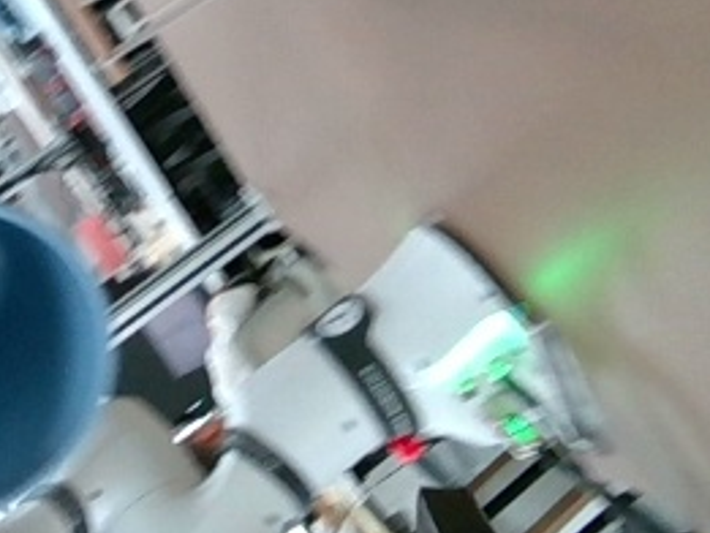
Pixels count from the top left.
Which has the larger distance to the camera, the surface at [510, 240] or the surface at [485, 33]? the surface at [510, 240]
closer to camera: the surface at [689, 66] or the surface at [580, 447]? the surface at [689, 66]
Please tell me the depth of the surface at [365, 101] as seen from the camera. roughly 98.7 centimeters
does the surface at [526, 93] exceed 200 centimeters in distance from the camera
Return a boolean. false
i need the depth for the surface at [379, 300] roughly 108.0 centimeters
